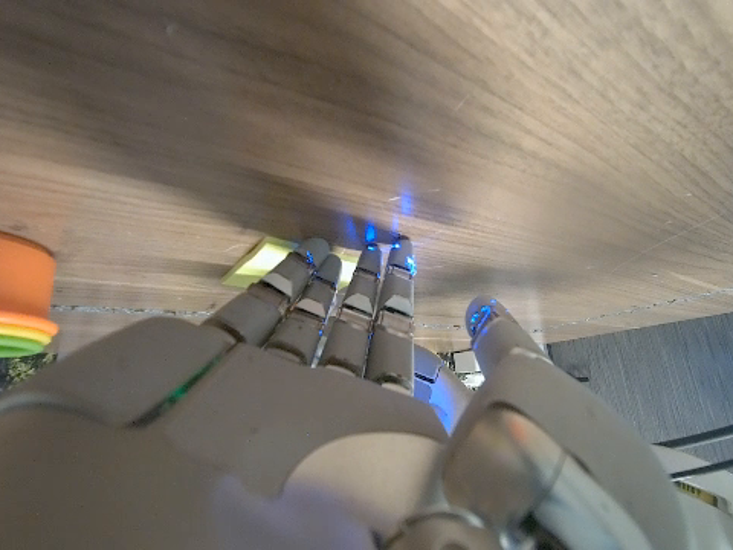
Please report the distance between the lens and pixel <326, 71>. ~9.6 centimeters
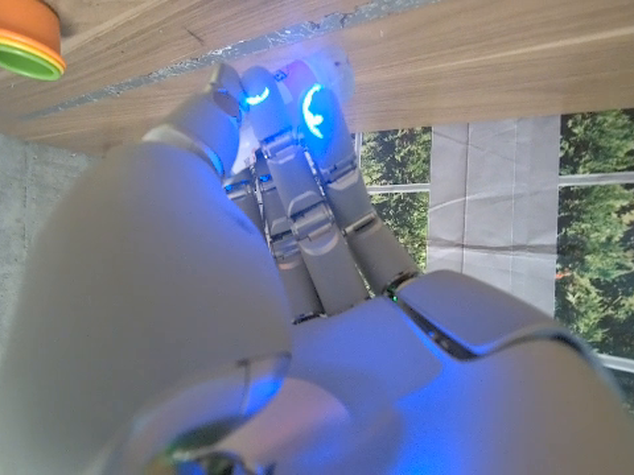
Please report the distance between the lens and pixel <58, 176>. ~85.9 centimeters
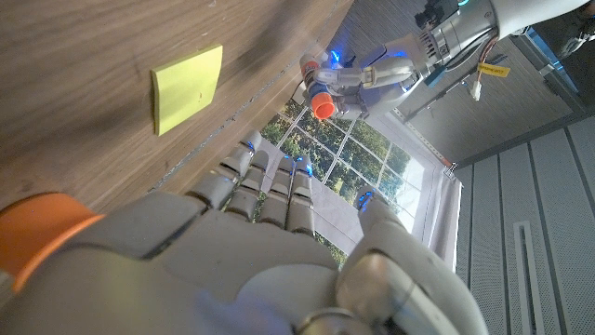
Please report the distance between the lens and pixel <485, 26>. ~23.5 centimeters
